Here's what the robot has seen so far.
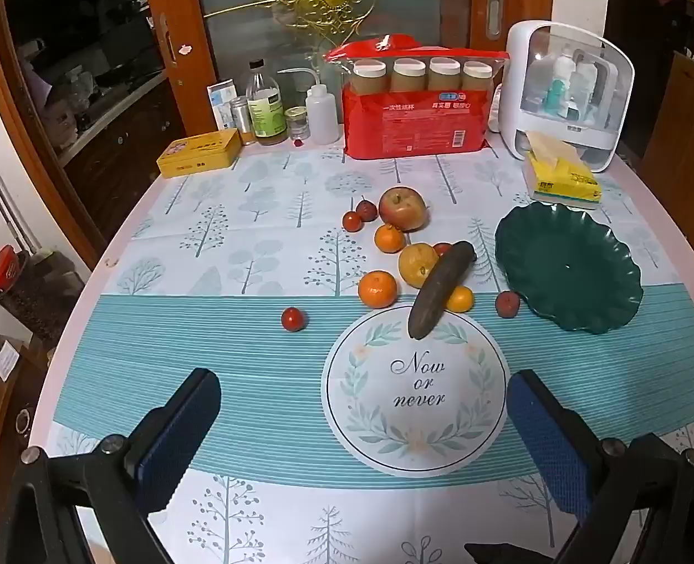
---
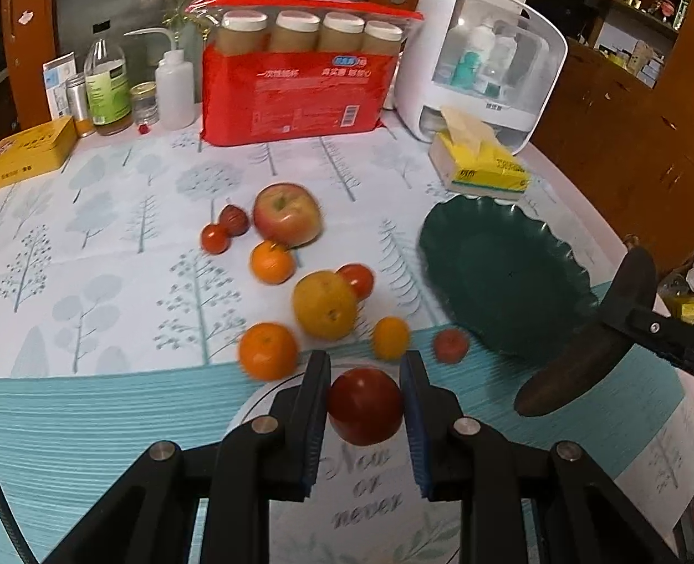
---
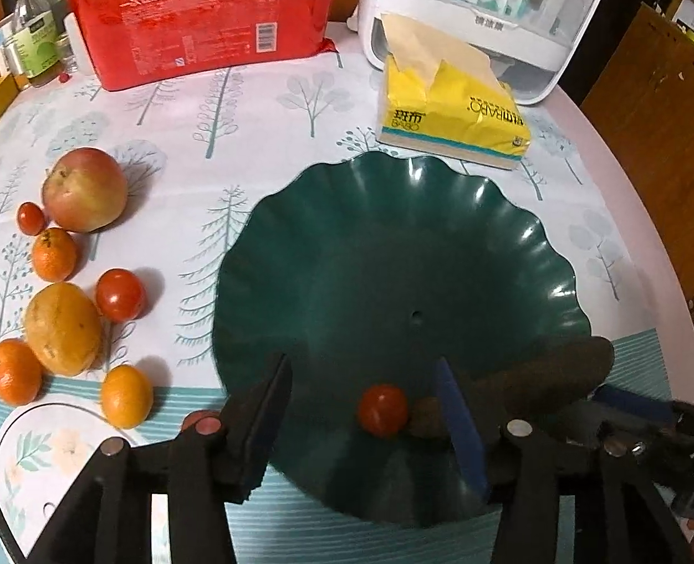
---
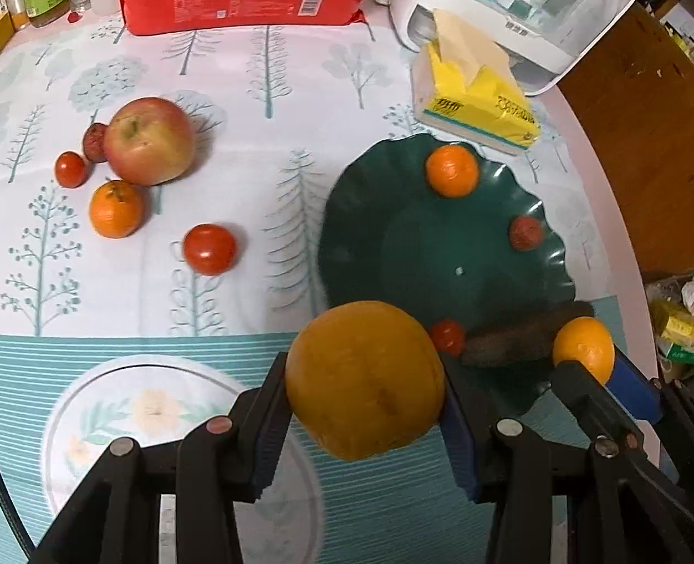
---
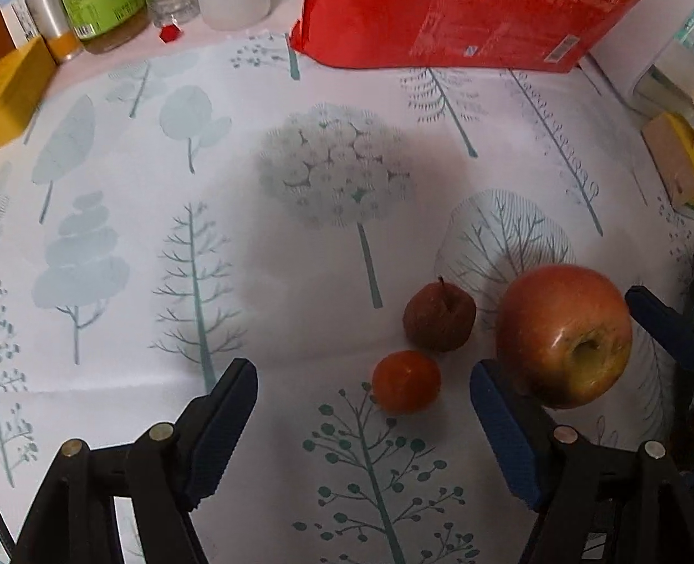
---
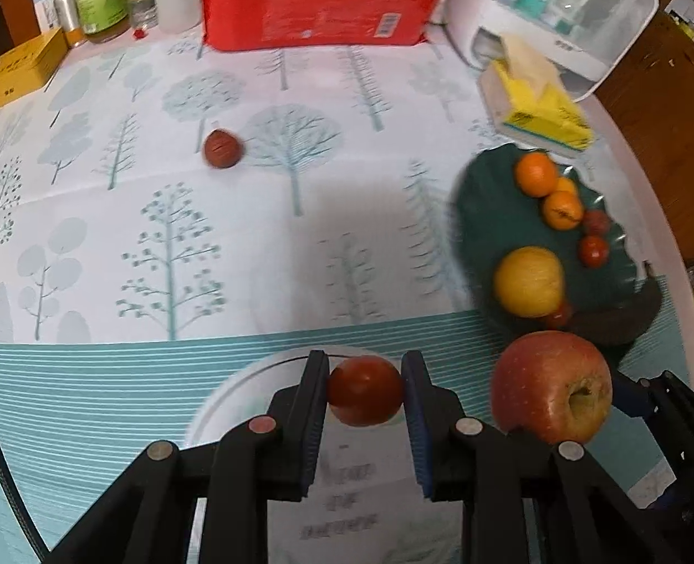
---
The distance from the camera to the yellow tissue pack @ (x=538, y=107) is 0.300 metres.
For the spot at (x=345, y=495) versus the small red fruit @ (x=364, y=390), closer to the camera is the small red fruit @ (x=364, y=390).
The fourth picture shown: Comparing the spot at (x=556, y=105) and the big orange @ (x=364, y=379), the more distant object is the spot at (x=556, y=105).
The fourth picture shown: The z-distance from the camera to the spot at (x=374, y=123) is 0.297 metres.
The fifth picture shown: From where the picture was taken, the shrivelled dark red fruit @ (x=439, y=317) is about 0.132 metres away.
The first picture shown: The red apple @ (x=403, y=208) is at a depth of 0.453 metres.
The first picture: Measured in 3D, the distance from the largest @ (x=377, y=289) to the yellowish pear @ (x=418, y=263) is 0.057 metres.
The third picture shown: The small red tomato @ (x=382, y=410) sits 0.159 metres from the camera.
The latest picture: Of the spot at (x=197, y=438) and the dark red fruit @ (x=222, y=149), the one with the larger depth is the dark red fruit @ (x=222, y=149).
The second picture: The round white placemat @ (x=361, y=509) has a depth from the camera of 0.205 metres.
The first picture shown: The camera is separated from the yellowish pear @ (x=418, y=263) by 0.396 metres.
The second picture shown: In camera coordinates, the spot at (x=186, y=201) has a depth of 0.363 metres.
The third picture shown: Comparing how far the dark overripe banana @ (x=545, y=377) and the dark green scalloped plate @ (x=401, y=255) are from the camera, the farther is the dark green scalloped plate.
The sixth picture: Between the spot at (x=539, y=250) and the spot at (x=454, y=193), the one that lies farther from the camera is the spot at (x=454, y=193).
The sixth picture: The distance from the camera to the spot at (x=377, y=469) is 0.203 metres.
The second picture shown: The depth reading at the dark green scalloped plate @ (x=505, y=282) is 0.359 metres.
